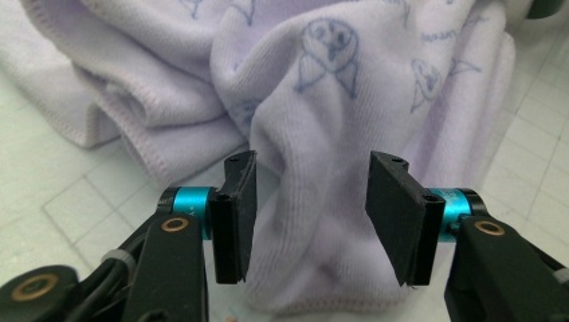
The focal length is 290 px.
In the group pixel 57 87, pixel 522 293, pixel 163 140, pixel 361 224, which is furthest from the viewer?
pixel 57 87

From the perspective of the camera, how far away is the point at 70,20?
11.3 cm

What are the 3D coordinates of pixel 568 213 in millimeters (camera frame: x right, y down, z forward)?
(133, 25, 135)

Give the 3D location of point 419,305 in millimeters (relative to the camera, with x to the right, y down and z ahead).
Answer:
(52, 56, 111)

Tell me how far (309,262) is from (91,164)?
0.350 feet

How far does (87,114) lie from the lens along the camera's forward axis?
0.136 meters

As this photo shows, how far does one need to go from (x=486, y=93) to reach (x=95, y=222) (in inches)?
7.95

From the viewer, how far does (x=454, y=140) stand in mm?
130

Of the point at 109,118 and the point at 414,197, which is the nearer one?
the point at 414,197

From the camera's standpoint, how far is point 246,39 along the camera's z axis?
0.125 meters

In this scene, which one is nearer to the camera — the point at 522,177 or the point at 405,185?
the point at 405,185

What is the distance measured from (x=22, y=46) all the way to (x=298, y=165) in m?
0.183

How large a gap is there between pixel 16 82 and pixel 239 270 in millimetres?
167

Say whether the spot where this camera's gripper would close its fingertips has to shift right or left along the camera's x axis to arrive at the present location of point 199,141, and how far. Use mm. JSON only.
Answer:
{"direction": "left", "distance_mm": 49}

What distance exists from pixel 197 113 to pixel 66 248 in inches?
2.95

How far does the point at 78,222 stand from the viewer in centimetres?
11.9

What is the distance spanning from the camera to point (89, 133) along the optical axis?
0.136m

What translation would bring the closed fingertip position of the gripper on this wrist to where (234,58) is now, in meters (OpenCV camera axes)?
(-0.031, -0.049, 0.009)

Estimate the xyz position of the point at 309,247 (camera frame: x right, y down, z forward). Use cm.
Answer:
(1.0, 3.2, 10.6)

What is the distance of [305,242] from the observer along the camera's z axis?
9.5cm

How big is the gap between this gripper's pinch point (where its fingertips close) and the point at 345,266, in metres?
0.038

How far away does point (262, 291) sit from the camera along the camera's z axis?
108 mm

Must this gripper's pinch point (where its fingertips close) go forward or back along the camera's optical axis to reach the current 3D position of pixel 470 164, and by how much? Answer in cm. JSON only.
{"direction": "forward", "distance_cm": 3.2}

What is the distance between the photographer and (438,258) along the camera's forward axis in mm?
102

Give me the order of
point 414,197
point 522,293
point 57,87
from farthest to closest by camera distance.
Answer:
point 57,87 → point 414,197 → point 522,293

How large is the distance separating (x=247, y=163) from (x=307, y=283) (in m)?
0.055

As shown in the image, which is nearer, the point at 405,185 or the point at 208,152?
the point at 405,185
